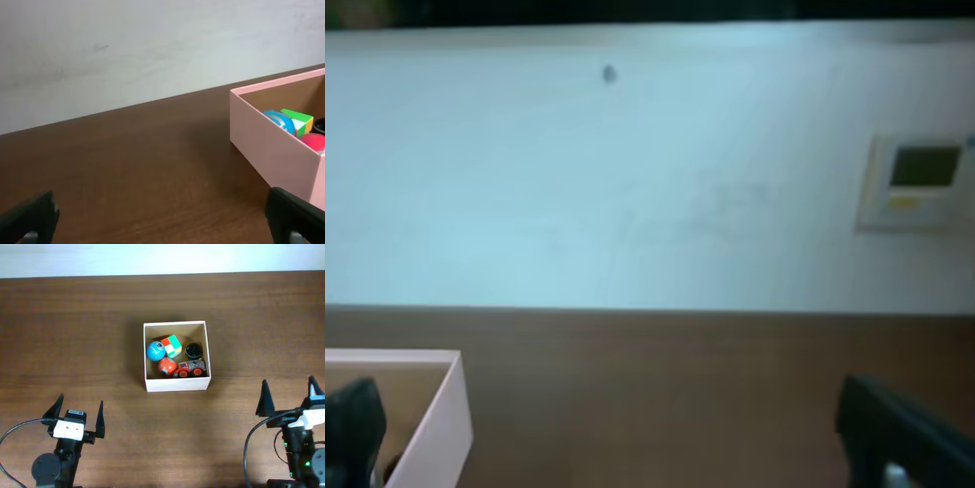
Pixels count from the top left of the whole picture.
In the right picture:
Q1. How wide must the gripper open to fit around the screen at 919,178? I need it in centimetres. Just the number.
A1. 5.2

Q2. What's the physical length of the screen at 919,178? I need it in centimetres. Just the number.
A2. 8.0

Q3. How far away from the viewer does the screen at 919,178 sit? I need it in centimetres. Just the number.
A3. 57.1

